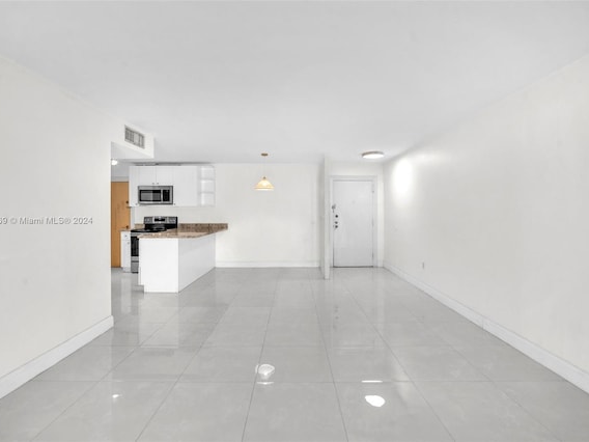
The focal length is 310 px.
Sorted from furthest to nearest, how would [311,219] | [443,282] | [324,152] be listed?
[311,219], [324,152], [443,282]

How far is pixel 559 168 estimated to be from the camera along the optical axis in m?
2.51

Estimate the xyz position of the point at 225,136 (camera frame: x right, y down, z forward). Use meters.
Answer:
(-1.05, -1.28, 4.72)

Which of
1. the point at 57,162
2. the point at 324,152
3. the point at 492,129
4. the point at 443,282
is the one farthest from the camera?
the point at 324,152

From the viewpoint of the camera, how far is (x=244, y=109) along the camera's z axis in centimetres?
347

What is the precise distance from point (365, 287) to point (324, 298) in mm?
1019

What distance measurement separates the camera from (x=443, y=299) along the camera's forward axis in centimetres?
442

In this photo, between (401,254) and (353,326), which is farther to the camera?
(401,254)

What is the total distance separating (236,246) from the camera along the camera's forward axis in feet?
24.3

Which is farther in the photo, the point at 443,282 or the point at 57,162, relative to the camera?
the point at 443,282

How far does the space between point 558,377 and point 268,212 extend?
5827 mm

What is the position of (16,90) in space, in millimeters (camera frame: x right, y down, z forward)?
(-2102, -982, 2329)

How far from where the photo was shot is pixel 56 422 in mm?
1884

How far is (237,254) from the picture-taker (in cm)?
740

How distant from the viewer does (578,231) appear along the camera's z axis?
235cm

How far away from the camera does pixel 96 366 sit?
2583mm

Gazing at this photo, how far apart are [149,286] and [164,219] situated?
2725mm

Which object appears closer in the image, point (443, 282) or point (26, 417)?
point (26, 417)

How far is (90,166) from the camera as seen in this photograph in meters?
3.18

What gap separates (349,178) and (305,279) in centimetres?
273

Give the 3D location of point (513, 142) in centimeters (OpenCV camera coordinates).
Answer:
(210, -75, 300)

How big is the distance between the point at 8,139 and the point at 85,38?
970 millimetres

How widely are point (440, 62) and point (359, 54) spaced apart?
2.16 ft
